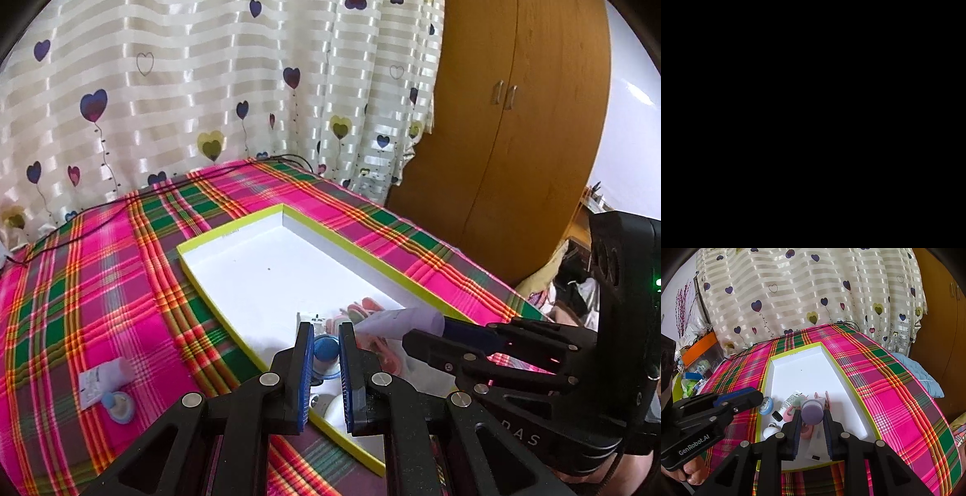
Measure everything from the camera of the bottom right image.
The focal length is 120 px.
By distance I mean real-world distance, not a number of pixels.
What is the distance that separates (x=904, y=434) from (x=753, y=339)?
758 millimetres

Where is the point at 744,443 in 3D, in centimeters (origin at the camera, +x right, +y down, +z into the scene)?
(-4.9, 4.4, 6.6)

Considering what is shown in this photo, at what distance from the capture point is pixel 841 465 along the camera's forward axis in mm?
117

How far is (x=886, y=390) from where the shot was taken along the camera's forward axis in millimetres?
181

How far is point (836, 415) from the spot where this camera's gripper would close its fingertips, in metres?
0.060

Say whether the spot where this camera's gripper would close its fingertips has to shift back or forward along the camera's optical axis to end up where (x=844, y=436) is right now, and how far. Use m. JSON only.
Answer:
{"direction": "back", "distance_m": 0.052}

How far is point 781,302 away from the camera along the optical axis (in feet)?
1.561

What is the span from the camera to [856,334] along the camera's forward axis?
38.5cm

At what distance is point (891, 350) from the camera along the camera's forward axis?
709mm

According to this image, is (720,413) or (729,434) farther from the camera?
(729,434)

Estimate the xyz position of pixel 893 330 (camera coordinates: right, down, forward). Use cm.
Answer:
(55.1, -34.9, 60.0)

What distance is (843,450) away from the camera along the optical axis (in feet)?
0.226

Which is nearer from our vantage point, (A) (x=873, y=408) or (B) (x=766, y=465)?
(B) (x=766, y=465)

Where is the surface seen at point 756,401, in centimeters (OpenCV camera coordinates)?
(-6.5, 2.3, 12.4)

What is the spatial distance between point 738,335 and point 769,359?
46.3cm

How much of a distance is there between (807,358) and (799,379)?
0.272ft

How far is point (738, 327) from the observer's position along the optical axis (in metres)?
0.527

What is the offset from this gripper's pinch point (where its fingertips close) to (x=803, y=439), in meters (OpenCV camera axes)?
(-0.013, 0.046, 0.024)

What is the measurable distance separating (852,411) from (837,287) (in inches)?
24.98

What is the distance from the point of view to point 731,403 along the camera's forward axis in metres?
0.098

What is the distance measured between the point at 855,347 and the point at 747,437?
34.6 centimetres

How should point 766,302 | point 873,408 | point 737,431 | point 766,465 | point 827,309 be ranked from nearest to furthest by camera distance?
point 766,465 < point 873,408 < point 737,431 < point 766,302 < point 827,309

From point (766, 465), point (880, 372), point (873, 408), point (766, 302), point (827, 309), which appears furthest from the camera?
point (827, 309)

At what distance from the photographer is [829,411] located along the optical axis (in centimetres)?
11.5

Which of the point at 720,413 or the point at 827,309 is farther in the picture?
the point at 827,309

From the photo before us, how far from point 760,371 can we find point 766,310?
0.376 m

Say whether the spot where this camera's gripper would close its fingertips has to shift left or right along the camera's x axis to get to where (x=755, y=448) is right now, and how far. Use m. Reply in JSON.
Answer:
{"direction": "left", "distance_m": 0.043}
